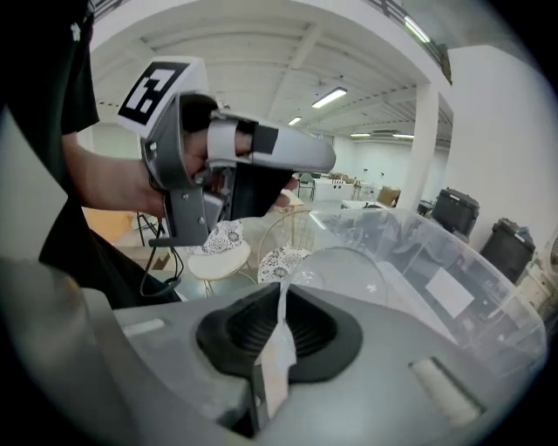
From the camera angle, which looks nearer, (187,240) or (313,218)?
(187,240)

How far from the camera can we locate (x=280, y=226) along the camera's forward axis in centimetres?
254.8

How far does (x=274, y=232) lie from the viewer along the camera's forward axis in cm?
239.4

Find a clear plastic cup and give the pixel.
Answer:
(342, 273)

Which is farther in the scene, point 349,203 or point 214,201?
point 349,203

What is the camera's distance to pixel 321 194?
4011 millimetres

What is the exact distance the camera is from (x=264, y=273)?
2.156ft

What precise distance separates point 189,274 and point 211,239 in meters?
0.713

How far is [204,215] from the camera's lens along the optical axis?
0.096 m

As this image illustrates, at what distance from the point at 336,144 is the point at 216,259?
6044mm

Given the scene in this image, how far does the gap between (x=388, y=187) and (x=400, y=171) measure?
87.9 centimetres

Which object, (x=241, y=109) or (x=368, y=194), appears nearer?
(x=241, y=109)

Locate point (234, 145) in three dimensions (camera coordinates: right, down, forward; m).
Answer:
(-0.034, -0.052, 0.084)

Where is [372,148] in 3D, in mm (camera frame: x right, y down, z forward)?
(3967, -3063, 4714)

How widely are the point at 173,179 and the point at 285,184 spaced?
99 mm

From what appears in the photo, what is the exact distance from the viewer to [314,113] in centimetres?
353.8

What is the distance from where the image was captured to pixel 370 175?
202.55 inches

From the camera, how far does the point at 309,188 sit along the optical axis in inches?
160.71
